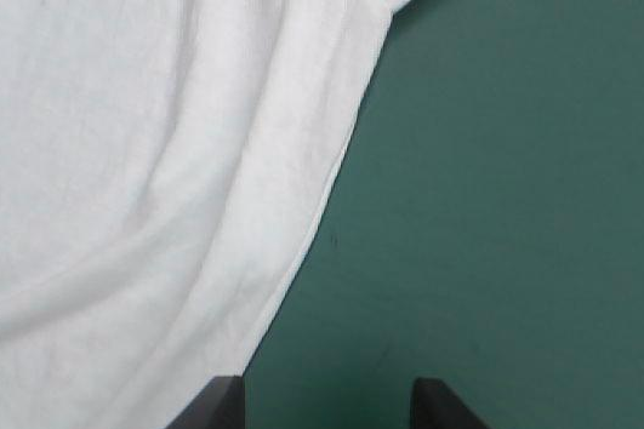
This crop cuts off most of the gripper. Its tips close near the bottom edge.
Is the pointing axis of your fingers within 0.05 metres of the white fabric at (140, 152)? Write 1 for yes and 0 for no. 0
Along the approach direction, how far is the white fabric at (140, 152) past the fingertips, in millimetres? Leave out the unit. 170
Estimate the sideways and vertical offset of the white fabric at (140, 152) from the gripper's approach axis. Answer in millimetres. left by 83, up by 24
